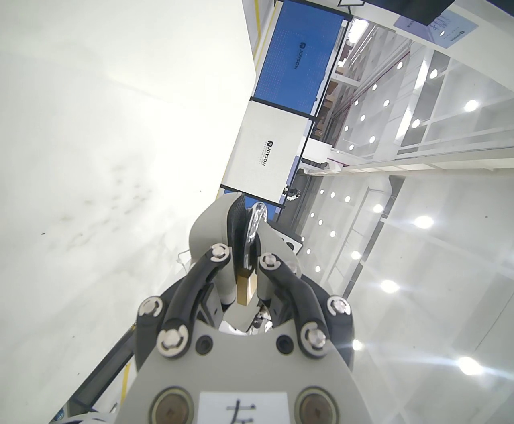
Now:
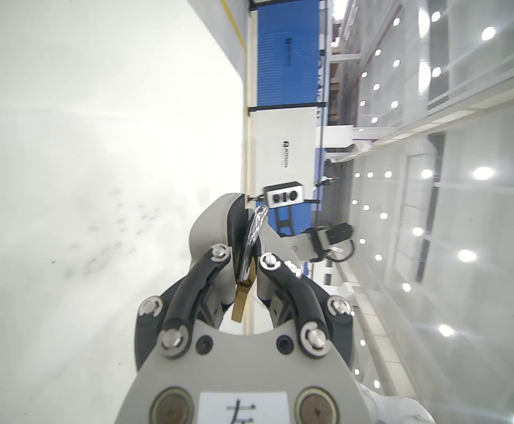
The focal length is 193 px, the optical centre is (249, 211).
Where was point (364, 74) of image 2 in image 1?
[355, 103]
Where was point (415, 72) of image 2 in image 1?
[398, 117]
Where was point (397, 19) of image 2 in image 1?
[401, 63]
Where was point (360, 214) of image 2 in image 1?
[313, 226]
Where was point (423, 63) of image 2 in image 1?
[408, 111]
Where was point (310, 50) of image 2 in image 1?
[318, 62]
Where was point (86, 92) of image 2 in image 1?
[122, 58]
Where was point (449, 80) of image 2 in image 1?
[424, 134]
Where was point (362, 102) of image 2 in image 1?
[346, 128]
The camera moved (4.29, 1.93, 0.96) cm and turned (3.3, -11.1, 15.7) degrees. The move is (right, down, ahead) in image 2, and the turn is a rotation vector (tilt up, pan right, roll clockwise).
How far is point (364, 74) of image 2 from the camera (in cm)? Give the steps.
Same point in image 1: (355, 103)
Lens distortion: too large to triangulate
Estimated depth: about 497.0 cm
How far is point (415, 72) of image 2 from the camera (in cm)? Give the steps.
Same point in image 1: (398, 117)
Lens distortion: too large to triangulate
Estimated depth: about 353.7 cm
